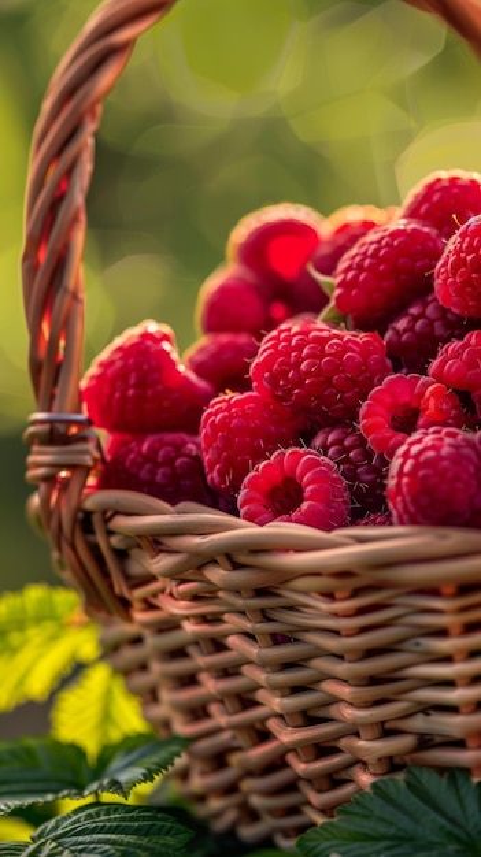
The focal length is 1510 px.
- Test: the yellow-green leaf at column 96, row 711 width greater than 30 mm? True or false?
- false
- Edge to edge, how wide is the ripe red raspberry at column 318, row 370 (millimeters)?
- 23 mm
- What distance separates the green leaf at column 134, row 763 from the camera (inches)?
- 9.9 in
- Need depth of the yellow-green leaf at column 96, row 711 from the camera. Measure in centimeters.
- 30.0 cm
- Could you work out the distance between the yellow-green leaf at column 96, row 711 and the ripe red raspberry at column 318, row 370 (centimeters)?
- 9.6 cm
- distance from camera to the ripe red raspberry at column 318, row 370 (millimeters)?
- 243 mm
